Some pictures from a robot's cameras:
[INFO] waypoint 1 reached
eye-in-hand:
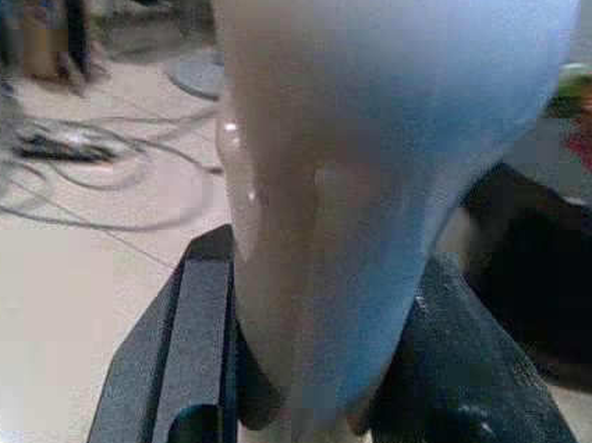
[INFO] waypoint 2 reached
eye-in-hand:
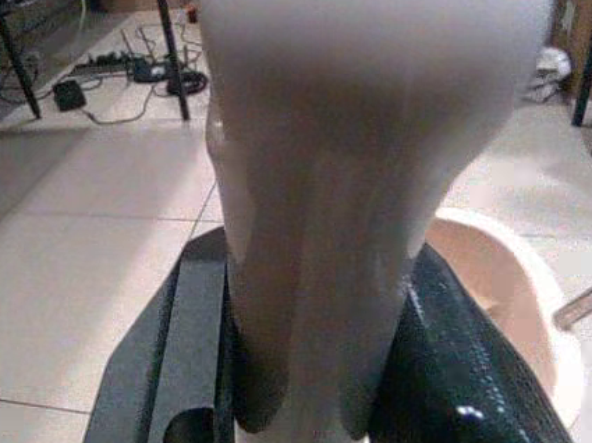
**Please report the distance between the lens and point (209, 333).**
65 millimetres

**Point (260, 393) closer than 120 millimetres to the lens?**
yes

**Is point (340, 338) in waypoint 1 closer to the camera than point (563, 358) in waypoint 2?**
yes

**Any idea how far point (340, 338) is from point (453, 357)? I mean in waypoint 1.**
13 millimetres

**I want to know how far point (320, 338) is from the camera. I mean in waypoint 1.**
63 millimetres

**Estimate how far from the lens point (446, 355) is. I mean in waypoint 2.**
66 millimetres

